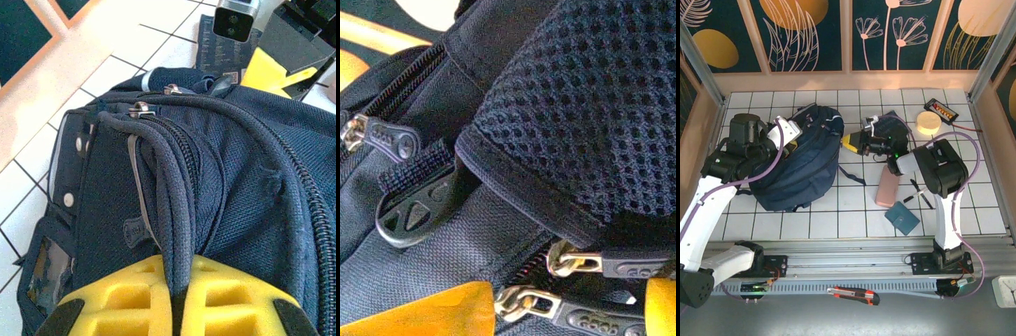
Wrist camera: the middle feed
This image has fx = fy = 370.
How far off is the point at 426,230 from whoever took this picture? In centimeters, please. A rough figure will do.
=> 12 centimeters, roughly.
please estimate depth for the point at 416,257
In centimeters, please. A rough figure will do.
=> Roughly 13 centimeters.
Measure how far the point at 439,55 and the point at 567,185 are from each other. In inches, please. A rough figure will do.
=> About 3 inches, straight-line.
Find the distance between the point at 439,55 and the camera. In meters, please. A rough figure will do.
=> I'd say 0.15 meters.
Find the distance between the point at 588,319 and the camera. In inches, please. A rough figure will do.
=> It's roughly 4 inches from the lens.
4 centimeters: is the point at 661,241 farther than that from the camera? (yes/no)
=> yes
